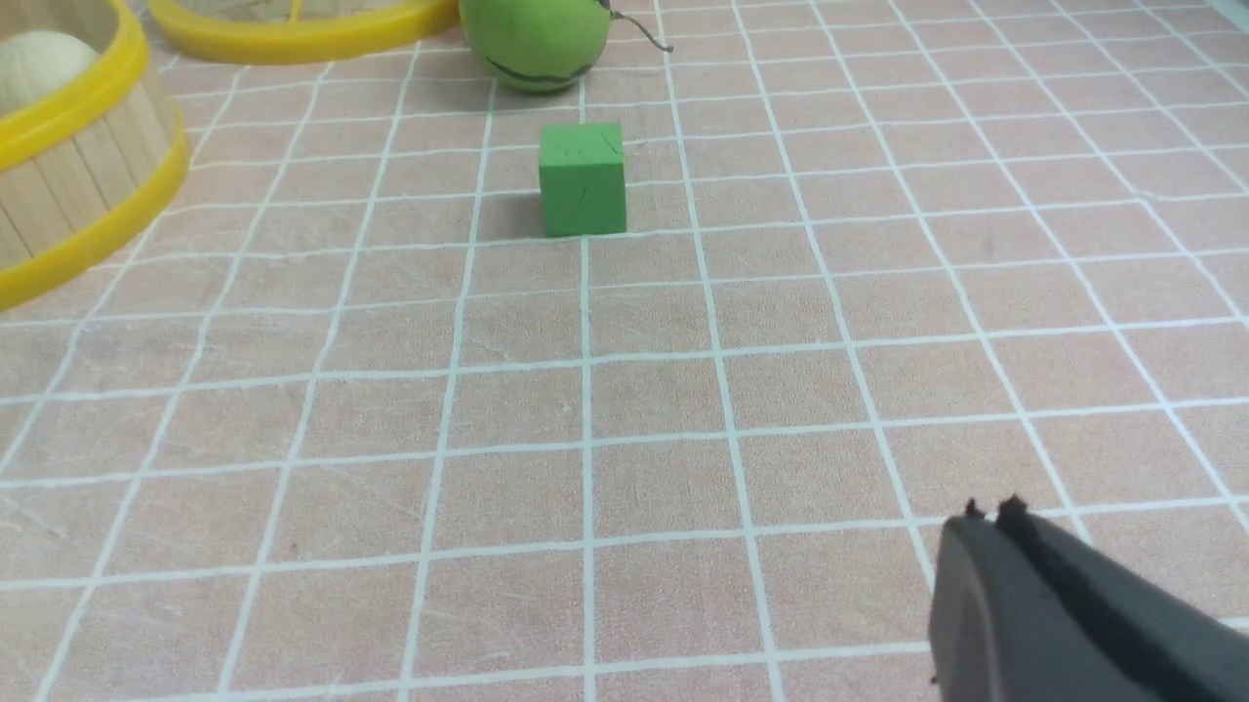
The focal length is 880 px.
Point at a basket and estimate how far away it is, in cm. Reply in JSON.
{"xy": [258, 32], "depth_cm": 52.7}
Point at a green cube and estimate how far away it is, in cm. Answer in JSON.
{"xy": [579, 147], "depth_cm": 37.3}
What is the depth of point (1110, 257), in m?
0.362
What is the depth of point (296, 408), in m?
0.315
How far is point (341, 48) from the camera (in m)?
0.532
